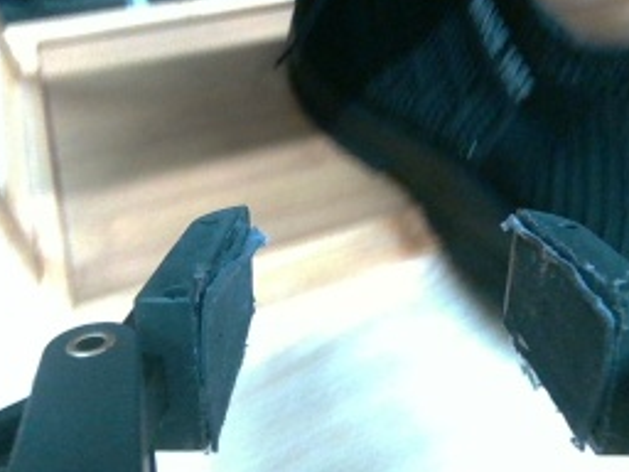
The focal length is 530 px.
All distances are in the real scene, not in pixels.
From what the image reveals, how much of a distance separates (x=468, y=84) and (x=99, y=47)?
0.219m

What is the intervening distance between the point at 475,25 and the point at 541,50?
0.028 m

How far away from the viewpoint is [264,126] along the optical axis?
0.883 ft

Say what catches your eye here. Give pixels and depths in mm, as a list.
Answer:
- shoe (573, 124): 159 mm

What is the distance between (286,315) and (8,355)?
3.93 inches

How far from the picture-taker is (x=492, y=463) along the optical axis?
0.580ft

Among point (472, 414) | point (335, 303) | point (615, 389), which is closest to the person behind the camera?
point (615, 389)

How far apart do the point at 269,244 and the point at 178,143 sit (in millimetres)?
76

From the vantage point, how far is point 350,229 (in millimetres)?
224

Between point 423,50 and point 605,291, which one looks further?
point 423,50

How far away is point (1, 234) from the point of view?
7.06 inches

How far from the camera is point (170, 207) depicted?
233 millimetres

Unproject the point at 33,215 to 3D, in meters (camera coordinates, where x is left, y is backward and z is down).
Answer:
(0.116, -0.222, -0.009)

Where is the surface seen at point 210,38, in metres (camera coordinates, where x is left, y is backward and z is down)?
(0.062, -0.315, -0.118)

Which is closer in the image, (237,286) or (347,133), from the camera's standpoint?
(237,286)

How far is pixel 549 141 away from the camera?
0.165m

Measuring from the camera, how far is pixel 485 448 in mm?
180

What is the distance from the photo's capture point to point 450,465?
0.176m
